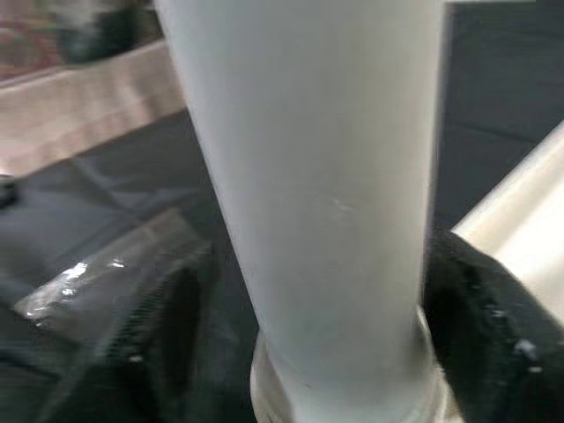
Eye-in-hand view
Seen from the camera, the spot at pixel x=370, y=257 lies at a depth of 64 millimetres.
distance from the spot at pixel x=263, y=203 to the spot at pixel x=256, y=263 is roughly 15 millimetres
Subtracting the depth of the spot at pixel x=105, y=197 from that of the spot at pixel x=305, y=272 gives -240 millimetres.
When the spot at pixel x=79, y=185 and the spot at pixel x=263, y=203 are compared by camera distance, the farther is the spot at pixel x=79, y=185.
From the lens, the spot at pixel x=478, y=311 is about 66 millimetres away.
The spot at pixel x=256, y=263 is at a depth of 70 millimetres.
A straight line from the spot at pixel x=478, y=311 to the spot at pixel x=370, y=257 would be 23 millimetres long.
